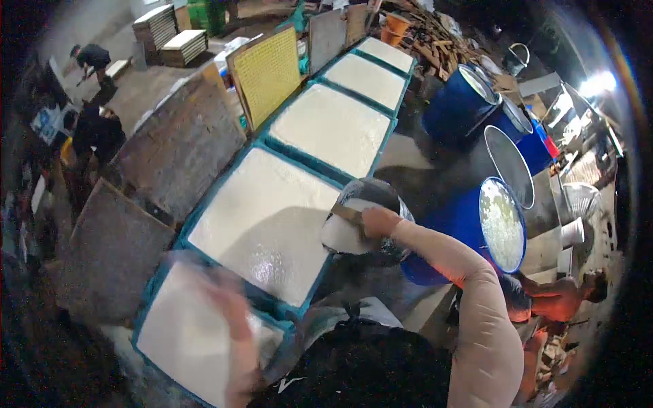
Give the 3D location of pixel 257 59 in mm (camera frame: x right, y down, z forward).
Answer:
(-230, -594, 681)

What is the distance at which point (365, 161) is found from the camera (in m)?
0.891

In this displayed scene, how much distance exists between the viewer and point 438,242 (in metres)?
0.372

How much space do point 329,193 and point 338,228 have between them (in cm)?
15.8

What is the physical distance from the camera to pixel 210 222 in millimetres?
716

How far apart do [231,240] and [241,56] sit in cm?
69.4

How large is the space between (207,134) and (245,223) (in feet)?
1.187

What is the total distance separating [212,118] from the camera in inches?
25.54

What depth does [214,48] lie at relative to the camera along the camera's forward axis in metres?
2.176

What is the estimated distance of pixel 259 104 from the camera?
2.749 feet

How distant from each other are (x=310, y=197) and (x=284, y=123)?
1.281 ft

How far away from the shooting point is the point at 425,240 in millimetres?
394

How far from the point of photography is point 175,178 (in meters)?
0.604

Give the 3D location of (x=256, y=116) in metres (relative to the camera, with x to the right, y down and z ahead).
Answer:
(-0.261, -0.401, 0.874)

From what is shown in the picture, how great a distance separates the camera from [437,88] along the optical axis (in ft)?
5.937

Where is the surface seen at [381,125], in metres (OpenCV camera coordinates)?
(0.353, -0.402, 0.976)
